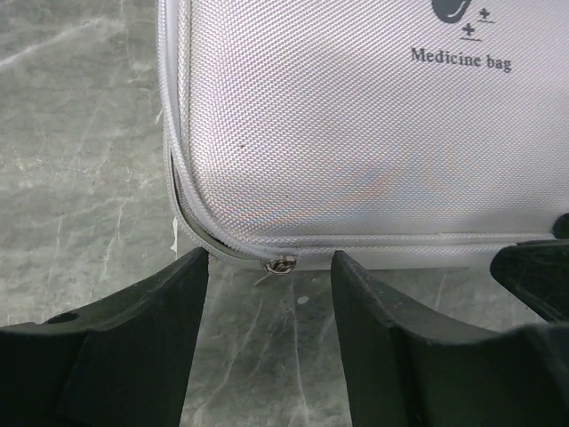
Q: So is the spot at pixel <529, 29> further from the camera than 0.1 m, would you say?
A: Yes.
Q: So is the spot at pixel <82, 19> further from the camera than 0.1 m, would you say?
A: Yes.
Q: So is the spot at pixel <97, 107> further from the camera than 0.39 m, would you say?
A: No.
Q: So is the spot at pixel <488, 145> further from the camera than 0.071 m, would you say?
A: Yes.
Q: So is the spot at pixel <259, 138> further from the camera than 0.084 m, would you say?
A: Yes.
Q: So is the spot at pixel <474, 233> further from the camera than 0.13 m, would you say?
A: Yes.
